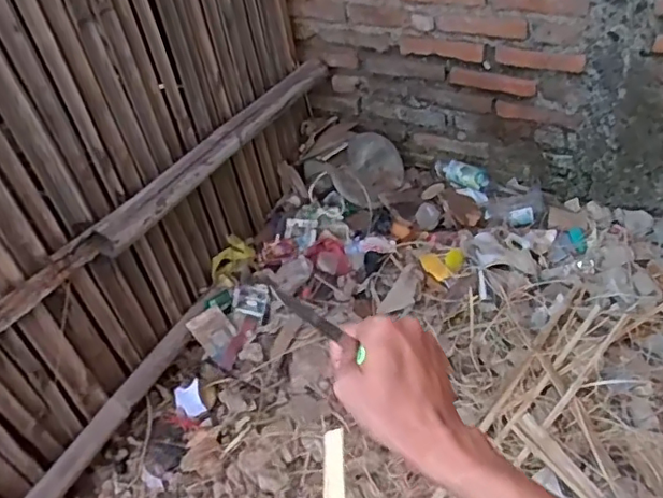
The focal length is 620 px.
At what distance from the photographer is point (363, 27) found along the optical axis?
5.227 feet

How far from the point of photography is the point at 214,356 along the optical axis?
4.491ft

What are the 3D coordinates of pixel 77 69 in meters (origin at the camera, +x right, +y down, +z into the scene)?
(-0.408, -0.297, 1.089)

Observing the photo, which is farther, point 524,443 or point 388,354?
point 524,443

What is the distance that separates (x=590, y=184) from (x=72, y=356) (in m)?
1.20

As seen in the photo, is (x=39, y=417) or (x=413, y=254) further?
(x=413, y=254)

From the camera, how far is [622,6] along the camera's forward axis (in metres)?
1.21

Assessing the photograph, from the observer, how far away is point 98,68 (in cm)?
112.2

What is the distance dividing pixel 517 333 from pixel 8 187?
0.92 metres

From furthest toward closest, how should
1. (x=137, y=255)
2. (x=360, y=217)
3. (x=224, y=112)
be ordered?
(x=360, y=217), (x=224, y=112), (x=137, y=255)

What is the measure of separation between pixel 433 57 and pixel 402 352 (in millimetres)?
1223

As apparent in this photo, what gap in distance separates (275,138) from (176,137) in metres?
0.36

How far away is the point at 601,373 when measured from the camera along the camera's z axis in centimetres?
115.3

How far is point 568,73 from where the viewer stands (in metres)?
1.35

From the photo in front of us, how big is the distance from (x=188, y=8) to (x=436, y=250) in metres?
0.74

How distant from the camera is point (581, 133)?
1.42 metres

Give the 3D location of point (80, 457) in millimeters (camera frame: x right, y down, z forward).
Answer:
(-427, 362, 1177)

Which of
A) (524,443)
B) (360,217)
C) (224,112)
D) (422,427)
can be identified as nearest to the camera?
(422,427)

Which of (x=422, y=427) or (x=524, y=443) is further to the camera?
(x=524, y=443)

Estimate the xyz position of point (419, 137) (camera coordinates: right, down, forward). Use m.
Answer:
(0.249, -0.310, 1.686)

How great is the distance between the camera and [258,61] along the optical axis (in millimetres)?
1505

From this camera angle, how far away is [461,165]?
5.293ft

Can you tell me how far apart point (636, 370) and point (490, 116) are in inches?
28.57
